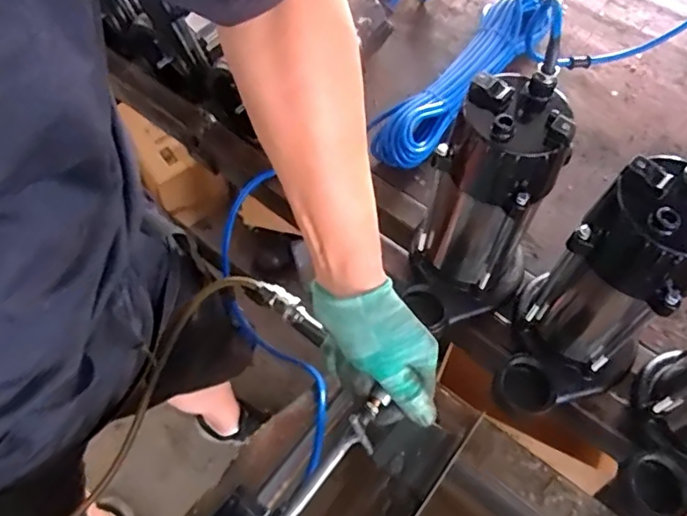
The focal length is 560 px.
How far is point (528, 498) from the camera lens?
495 millimetres

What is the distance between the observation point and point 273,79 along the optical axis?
1.272 feet

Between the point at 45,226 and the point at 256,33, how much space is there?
0.592 feet

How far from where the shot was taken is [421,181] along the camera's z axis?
66.8cm

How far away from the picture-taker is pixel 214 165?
2.368ft

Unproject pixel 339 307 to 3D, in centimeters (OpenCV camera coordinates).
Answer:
(-0.3, 3.9, 44.4)

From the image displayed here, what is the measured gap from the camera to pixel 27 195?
0.963 ft

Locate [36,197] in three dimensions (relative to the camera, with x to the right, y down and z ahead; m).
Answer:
(-0.160, -0.032, 0.301)

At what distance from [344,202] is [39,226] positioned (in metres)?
0.204

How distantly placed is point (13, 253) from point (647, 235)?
1.248 ft

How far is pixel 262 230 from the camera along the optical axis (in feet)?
4.474

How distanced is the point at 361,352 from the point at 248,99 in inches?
8.26

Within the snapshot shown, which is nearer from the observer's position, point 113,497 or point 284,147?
point 284,147

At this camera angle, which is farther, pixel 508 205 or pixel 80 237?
pixel 508 205

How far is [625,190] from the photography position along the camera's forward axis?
38.7 centimetres

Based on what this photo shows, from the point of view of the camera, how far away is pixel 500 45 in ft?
2.455

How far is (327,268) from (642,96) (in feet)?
1.816

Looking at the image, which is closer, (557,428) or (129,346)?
(129,346)

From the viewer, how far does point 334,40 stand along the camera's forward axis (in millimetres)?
384

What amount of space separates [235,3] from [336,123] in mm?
103

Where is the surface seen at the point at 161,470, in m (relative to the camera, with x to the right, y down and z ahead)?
(-0.389, 0.455, 1.248)

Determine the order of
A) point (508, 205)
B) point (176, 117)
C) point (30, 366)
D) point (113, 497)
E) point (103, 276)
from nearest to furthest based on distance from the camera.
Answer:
point (30, 366)
point (103, 276)
point (508, 205)
point (176, 117)
point (113, 497)

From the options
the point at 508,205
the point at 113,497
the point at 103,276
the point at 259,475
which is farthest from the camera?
the point at 113,497
